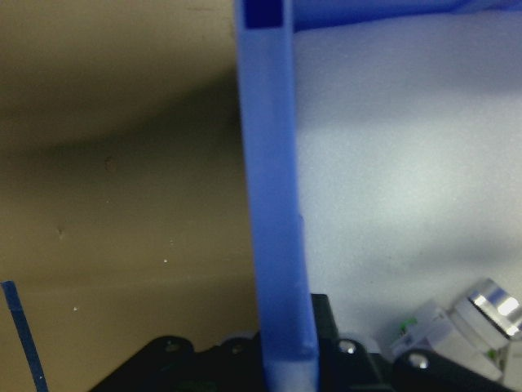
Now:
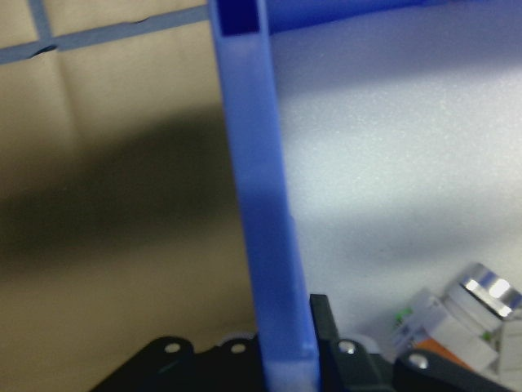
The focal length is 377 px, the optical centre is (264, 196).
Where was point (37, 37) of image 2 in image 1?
out of view
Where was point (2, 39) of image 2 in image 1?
out of view
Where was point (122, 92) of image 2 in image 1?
out of view
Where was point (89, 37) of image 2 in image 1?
out of view
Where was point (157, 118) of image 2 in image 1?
out of view
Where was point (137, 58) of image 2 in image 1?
out of view
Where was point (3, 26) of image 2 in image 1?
out of view
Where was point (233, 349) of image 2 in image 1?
on the gripper
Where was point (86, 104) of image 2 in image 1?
out of view
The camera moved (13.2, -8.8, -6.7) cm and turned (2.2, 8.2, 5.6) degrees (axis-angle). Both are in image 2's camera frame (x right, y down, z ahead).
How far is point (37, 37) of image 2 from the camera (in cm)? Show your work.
Match in image 1: out of view, so can't triangulate
Depth by eye ≈ 25.1 cm
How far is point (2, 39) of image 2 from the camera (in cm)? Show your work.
Match in image 1: out of view, so can't triangulate
Depth by eye ≈ 25.0 cm
